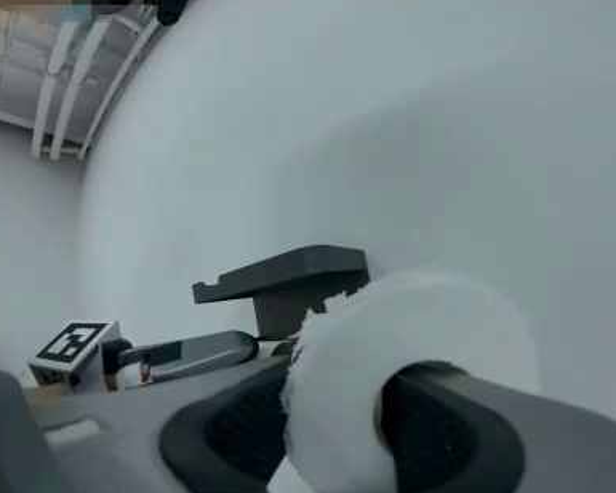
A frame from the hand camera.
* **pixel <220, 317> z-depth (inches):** 15
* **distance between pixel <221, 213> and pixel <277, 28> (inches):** 16
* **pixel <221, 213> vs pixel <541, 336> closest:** pixel <541, 336>
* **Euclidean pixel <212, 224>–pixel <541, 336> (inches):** 19
